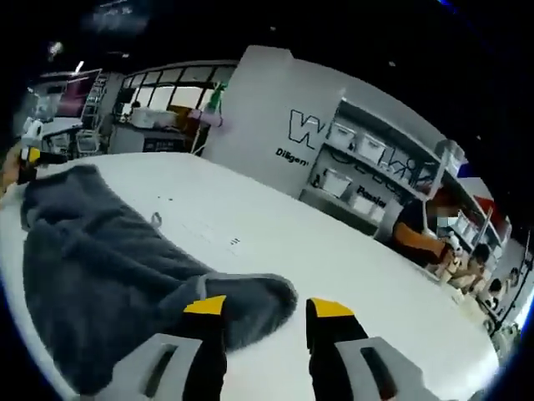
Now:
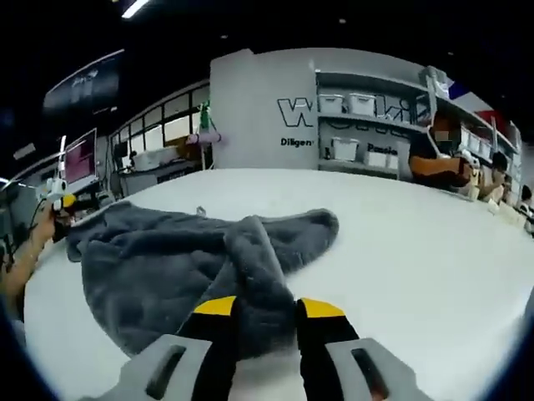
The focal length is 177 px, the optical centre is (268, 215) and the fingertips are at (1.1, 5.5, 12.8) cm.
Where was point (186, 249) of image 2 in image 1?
[123, 279]
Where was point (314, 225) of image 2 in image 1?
[269, 299]
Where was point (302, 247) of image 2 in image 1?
[247, 326]
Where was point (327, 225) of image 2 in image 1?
[283, 303]
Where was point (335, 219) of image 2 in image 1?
[294, 299]
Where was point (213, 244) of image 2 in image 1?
[153, 287]
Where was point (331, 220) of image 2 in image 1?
[290, 299]
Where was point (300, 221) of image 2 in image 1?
[257, 286]
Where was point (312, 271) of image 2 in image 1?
[250, 355]
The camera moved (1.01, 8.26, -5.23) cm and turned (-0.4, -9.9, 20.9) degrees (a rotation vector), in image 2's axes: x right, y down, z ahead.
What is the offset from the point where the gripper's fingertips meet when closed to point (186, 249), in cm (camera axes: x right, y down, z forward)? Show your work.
In image 1: (123, 279)
Lens distortion: too large to triangulate
Depth by eye ≈ 23.4 cm
Right of the camera ≈ -12.0 cm
Down from the camera ≈ 4.9 cm
Offset = (right, down, depth) - fingertips = (-12.0, 4.9, 23.4) - (1.1, 5.5, 12.8) = (-13.1, -0.6, 10.6) cm
Would closing now pinch that exact spot? no
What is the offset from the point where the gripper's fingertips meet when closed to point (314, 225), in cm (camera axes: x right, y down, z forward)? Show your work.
In image 1: (269, 299)
Lens distortion: too large to triangulate
Depth by eye ≈ 26.9 cm
Right of the camera ≈ 7.1 cm
Down from the camera ≈ 1.7 cm
Offset = (right, down, depth) - fingertips = (7.1, 1.7, 26.9) - (1.1, 5.5, 12.8) = (6.0, -3.8, 14.1) cm
Would closing now pinch that exact spot? no
